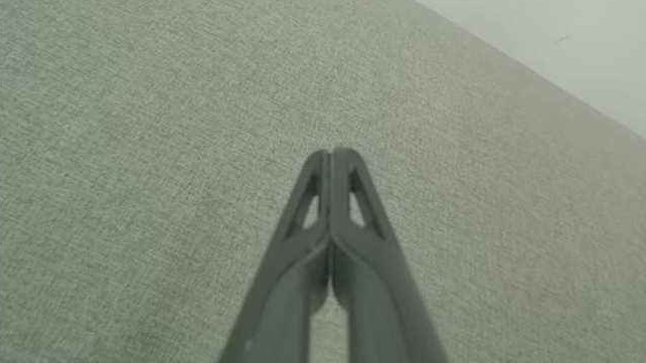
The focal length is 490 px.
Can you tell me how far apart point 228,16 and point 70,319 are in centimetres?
18.6

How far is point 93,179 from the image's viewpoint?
0.19m

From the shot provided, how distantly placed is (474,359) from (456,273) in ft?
0.13

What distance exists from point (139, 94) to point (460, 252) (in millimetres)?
174

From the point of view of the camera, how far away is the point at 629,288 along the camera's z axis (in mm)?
300

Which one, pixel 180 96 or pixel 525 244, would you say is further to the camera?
pixel 525 244

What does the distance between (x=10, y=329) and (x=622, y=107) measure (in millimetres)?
764

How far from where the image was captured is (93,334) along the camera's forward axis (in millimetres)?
163

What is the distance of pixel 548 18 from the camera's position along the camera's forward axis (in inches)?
24.42

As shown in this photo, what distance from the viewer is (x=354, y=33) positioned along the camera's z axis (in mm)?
332

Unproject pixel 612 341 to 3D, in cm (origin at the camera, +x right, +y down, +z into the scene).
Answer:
(15.6, 8.6, 26.5)

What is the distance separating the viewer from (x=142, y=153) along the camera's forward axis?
20.4 cm

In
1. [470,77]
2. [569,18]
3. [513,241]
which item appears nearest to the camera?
[513,241]

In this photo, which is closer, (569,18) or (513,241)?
(513,241)

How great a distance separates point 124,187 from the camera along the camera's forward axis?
192 mm

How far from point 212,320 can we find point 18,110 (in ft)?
0.37

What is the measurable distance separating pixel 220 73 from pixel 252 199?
74mm

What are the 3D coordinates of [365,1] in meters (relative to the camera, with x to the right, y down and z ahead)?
(0.034, -0.144, 0.381)

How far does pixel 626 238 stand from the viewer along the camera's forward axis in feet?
1.09

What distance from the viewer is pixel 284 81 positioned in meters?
0.27

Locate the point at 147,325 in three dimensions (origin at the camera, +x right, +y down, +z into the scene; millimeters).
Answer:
(-61, 49, 172)

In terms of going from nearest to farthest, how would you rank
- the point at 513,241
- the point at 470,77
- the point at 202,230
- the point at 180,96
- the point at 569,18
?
1. the point at 202,230
2. the point at 180,96
3. the point at 513,241
4. the point at 470,77
5. the point at 569,18

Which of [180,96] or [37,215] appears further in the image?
[180,96]
